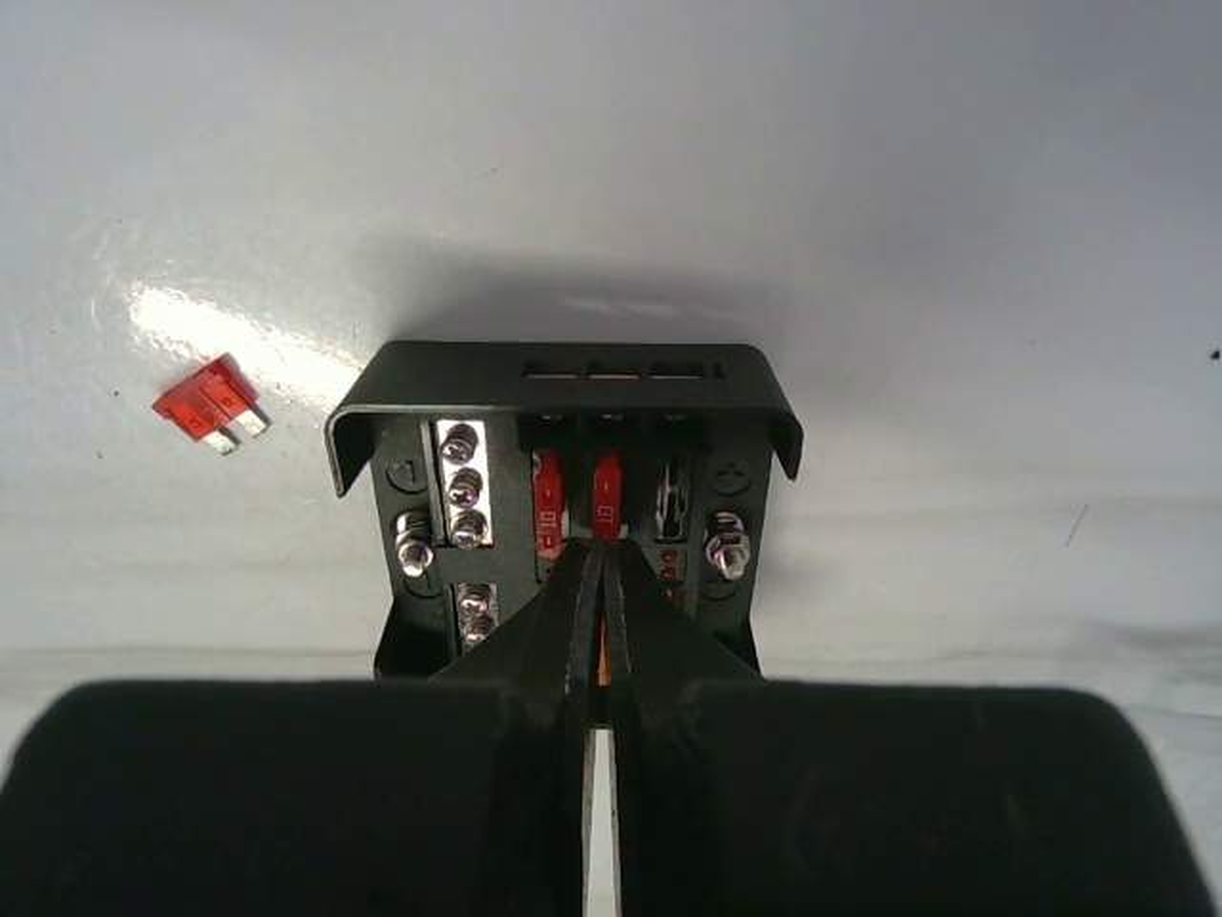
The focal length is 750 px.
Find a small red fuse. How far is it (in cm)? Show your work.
Location: (210, 400)
Opposite edges: (189, 376), (236, 448)
Apparent size = sqrt((236 - 189)**2 + (448 - 376)**2) = 86 px
Real size ~ 1.9 cm
Distance from the camera = focal length * real size / apparent size = 750 * 1.9 / 86 = 16.6 cm
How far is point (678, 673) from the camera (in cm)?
8.0
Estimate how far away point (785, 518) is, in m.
0.186
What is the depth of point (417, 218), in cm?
14.8
